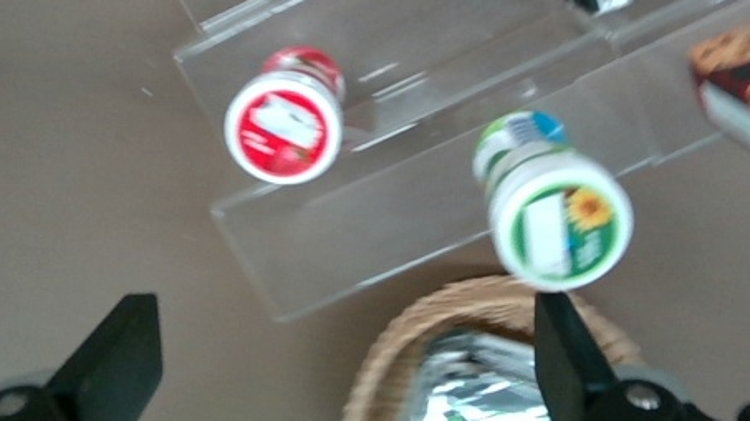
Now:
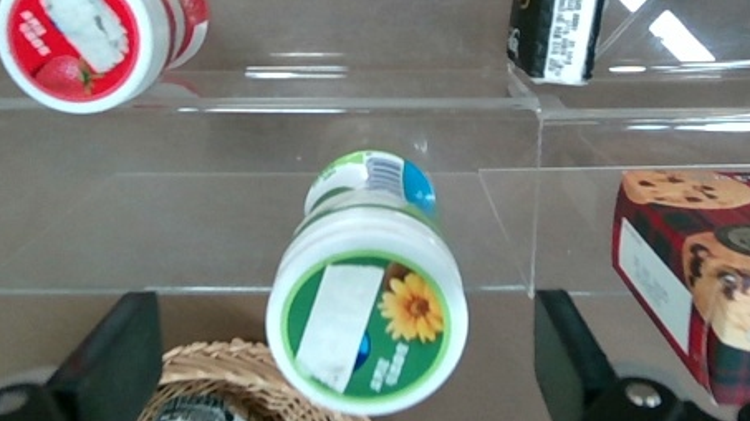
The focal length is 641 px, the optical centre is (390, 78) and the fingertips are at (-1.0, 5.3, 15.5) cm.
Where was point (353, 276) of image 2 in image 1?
[542, 206]
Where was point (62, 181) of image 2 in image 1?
[305, 227]
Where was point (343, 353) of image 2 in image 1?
[556, 253]
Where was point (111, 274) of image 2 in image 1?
[365, 272]
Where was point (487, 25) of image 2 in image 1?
out of view
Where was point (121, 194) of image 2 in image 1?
[347, 218]
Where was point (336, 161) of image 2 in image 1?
[483, 135]
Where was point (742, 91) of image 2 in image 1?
out of view
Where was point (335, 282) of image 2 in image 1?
[533, 214]
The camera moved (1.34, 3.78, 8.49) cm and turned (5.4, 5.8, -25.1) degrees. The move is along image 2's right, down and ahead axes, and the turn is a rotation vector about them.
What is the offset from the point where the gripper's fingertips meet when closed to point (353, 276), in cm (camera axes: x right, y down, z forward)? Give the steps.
Same point in image 1: (542, 206)
Lens distortion: small
With the camera's turn undone = (542, 206) rotated by (-5.4, -5.8, 25.1) degrees = (398, 306)
Shift in x = 398 − 353 = 45 px
Pixels from centre = 398 − 390 = 8 px
Depth = (focal length × move right − pixels from centre × move ahead) ÷ shift = (641 × 1.34 − 8 × 8.49) ÷ 45 = (858.94 − 67.92) ÷ 45 = 791.02 ÷ 45 = 17.6 cm
Right of the camera = (x − centre x) × depth ÷ focal length = (353 − 390) × 17.6 ÷ 641 = -1.0 cm
Down from the camera = (y − centre y) × depth ÷ focal length = (276 − 78) × 17.6 ÷ 641 = 5.4 cm
Offset = (right, down, depth) − fingertips = (-1.0, 5.4, 17.6) − (-1.0, 5.3, 15.5) = (0.0, 0.1, 2.1) cm
Between the fingers? no
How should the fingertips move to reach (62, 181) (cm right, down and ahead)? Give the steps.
Same point in image 1: (305, 227)
Lens distortion: small
With the camera's turn undone = (305, 227) rotated by (-5.4, -5.8, 25.1) degrees = (165, 227)
Shift in x = 165 − 62 = 103 px
Pixels from centre = 165 − 390 = -225 px
Depth = (focal length × move right − pixels from centre × move ahead) ÷ shift = (641 × 1.34 − (-225) × 8.49) ÷ 103 = (858.94 − (-1910.25)) ÷ 103 = 2769.19 ÷ 103 = 26.9 cm
Right of the camera ≈ -13.9 cm
Down from the camera ≈ 4.4 cm
Offset = (right, down, depth) − fingertips = (-13.9, 4.4, 26.9) − (-1.0, 5.3, 15.5) = (-12.9, -0.9, 11.4) cm
Between the fingers? no
